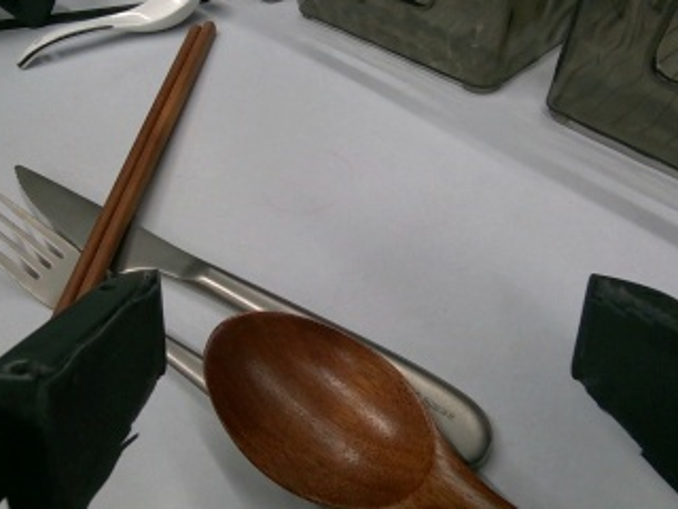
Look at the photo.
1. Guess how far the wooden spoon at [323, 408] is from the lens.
11.7 centimetres
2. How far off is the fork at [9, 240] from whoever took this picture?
19.3 centimetres
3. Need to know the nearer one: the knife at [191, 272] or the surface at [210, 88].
The knife at [191, 272]
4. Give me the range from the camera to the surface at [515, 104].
21.3 centimetres
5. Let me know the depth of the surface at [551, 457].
12.1 centimetres
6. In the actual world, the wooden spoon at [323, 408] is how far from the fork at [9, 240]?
16.5 centimetres
